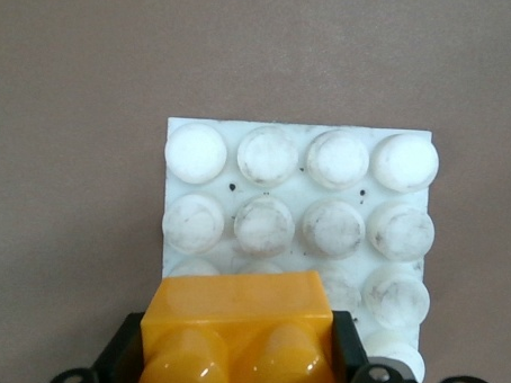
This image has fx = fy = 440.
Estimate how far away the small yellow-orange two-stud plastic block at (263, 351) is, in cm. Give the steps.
Actual size ≈ 6.0 cm
Endpoints: (144, 355), (330, 349)
Size in pixels = √((330 − 144)² + (355 − 349)²) = 186 px
Distance = focal length × actual size / size in pixels = 440 × 6.0 / 186 = 14.2 cm
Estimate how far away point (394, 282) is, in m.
0.198
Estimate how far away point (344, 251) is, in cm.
19.5
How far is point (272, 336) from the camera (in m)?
0.136
